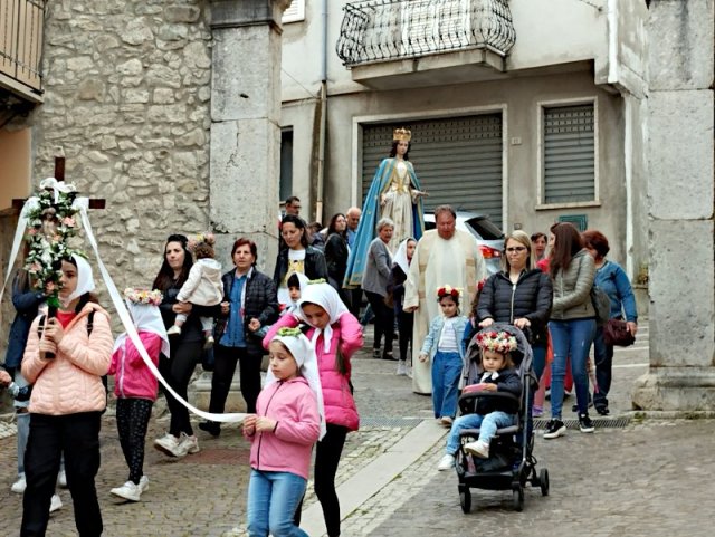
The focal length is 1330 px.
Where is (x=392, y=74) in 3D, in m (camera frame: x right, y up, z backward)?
(0.68, 3.77, -25.81)

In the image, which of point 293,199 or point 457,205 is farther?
point 457,205

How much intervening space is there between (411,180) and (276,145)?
506cm

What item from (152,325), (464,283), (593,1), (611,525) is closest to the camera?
(611,525)

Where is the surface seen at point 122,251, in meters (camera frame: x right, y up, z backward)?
(-2.41, 0.17, -13.65)

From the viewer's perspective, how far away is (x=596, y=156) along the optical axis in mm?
24703

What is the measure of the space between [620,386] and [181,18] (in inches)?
235

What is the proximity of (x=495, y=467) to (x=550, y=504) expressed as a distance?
1.64 feet

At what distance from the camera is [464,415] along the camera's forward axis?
9.29 meters

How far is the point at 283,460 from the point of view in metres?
7.21

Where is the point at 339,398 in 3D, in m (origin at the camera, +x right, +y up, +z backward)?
(-0.11, -0.79, -8.05)

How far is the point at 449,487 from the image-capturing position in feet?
31.6

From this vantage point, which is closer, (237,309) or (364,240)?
(237,309)

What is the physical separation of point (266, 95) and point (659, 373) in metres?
4.71

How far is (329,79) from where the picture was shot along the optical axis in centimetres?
2744

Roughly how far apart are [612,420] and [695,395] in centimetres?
76

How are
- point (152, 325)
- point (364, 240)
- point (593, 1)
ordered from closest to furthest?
point (152, 325)
point (364, 240)
point (593, 1)

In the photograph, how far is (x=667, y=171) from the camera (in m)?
12.0

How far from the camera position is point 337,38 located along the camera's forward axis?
89.1 ft

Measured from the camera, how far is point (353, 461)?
10.6 metres

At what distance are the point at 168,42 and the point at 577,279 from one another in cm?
508

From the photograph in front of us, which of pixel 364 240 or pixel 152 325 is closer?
pixel 152 325

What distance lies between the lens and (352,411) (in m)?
8.12
